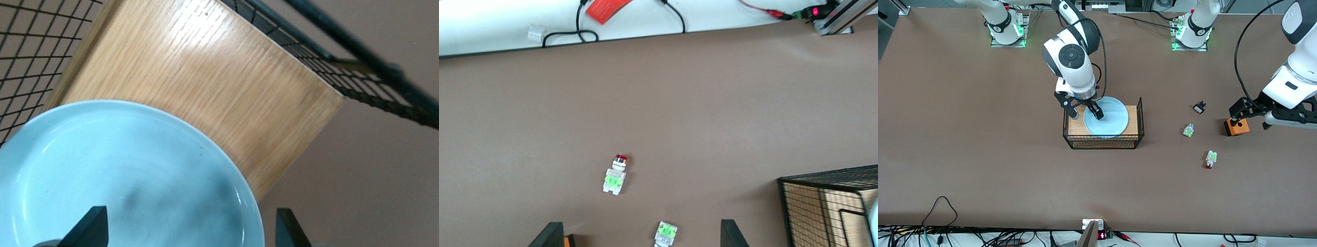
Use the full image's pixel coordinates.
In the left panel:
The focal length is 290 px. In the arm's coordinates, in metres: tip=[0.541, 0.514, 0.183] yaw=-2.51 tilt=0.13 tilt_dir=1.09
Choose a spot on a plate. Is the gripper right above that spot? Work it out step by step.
Plate: at (123, 177)
Going straight down, the gripper lands at: (198, 202)
Offset right in the picture ≈ -0.048 m
Offset up in the picture ≈ 0.016 m
Picture right, in the arm's axes = (cos(yaw), sin(yaw)) = (cos(-2.51), sin(-2.51)) = (-0.807, -0.590)
Picture up, in the arm's axes = (-sin(yaw), cos(yaw)) = (0.590, -0.807)
Move = offset right × picture right + offset up × picture up = -0.048 × (-0.807, -0.590) + 0.016 × (0.590, -0.807) = (0.048, 0.015) m
Goal = tip + move = (0.541, 0.514) + (0.048, 0.015) = (0.589, 0.529) m
Length of the move = √(0.048² + 0.015²) = 0.050 m
Lined up (within 0.02 m)? 0.050 ≥ 0.02, so no
